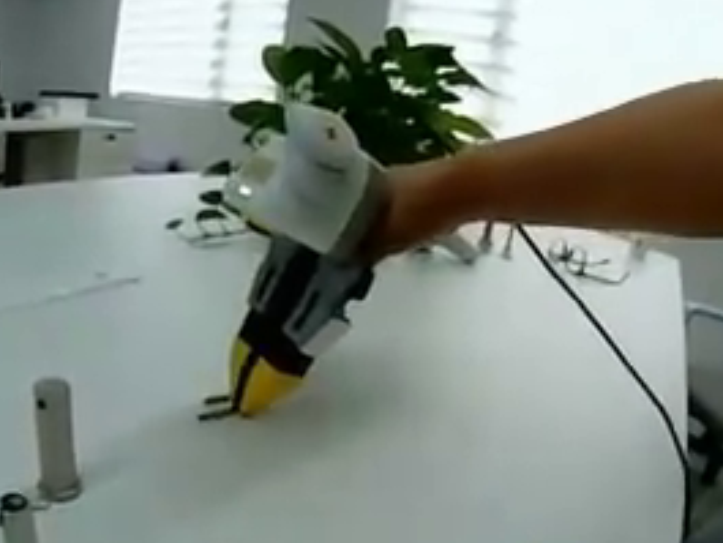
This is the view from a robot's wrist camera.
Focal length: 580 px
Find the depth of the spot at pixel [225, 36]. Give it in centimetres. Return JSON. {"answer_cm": 325.6}
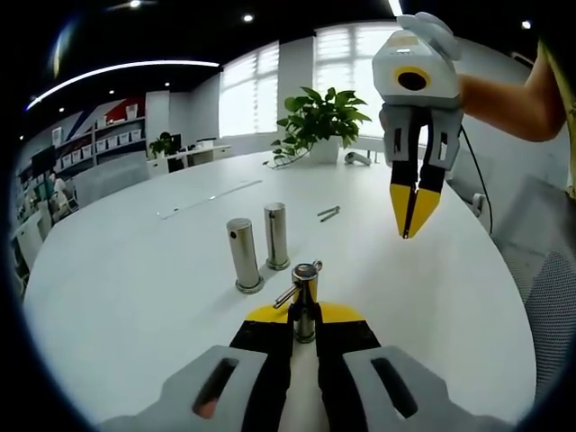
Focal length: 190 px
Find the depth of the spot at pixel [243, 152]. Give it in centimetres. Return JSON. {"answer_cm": 333.8}
